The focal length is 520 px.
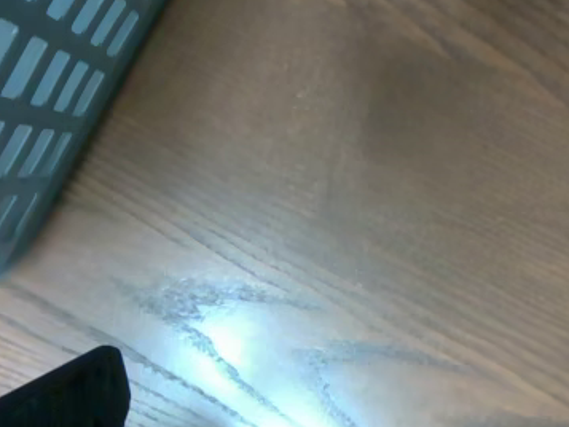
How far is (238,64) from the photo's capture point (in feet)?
1.112

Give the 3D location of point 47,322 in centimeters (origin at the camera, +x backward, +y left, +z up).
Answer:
(-35.7, 14.7, -6.8)

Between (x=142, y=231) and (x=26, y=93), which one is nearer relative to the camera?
(x=26, y=93)

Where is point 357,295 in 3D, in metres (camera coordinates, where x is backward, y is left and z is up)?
(-0.335, -0.048, -0.053)

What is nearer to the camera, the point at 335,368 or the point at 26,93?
the point at 26,93

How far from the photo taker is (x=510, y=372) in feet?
1.069

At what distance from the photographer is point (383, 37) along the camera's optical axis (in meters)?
0.328

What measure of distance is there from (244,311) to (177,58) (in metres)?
0.168

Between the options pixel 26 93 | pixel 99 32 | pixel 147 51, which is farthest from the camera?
pixel 147 51

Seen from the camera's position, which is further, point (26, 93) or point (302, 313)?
point (302, 313)

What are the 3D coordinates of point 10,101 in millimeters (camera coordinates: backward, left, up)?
(-229, 110, 46)

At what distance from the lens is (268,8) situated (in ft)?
1.102

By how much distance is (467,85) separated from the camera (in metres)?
0.323

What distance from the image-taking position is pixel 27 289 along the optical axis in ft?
1.172

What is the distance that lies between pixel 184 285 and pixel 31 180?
0.108 m

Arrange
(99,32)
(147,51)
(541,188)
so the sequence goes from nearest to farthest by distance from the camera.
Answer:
(99,32) → (541,188) → (147,51)

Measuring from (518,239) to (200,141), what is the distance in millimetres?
217

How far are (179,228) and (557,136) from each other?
0.834 feet

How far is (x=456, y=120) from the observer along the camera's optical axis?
325 millimetres

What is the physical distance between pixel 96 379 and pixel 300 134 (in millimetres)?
255

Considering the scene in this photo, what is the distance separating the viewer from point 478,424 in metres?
0.329

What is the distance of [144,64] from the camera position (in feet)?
1.133

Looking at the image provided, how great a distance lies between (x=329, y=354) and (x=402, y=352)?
0.156 feet
